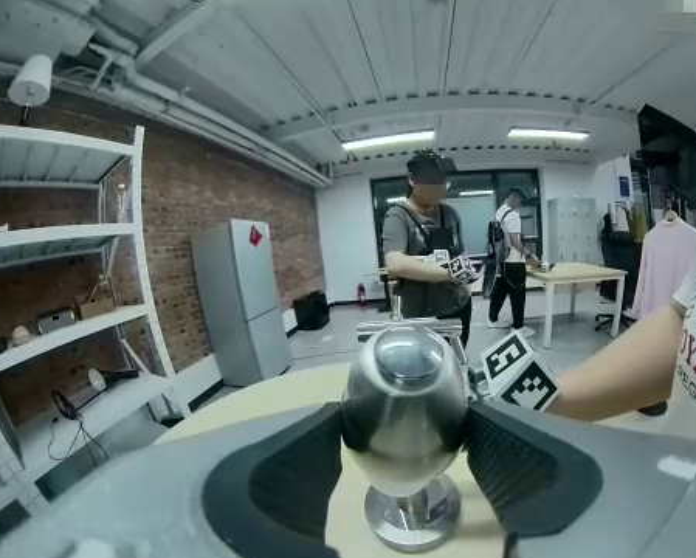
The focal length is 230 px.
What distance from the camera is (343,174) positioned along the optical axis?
14.525 ft

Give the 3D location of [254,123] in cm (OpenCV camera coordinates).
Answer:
(-120.1, -189.0, 258.7)

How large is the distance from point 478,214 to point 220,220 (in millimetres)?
4202

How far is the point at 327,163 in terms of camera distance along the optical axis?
426.6 centimetres

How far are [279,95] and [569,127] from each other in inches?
157.25

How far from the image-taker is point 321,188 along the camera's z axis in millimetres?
4602

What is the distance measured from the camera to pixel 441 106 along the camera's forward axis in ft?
6.928

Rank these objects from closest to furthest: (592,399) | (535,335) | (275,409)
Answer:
(592,399)
(275,409)
(535,335)

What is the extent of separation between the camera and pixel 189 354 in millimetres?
1888

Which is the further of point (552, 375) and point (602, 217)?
point (602, 217)

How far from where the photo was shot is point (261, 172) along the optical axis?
302.6 centimetres

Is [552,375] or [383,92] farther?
[383,92]

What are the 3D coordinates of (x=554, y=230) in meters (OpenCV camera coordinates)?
(3.679, -0.971, 3.179)

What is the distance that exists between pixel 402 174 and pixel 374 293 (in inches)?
93.75

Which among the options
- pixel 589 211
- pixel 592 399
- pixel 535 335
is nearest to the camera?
pixel 592 399

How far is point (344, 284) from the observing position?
4.754m

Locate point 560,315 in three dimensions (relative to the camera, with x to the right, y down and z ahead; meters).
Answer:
(2.805, 0.468, 2.286)

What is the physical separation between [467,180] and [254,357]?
14.741 ft

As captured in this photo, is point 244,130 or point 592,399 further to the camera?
point 244,130

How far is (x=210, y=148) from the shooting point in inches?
86.05

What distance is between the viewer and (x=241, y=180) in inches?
104.98

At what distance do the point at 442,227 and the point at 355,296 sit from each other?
3.841 metres

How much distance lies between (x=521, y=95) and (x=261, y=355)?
12.525 feet
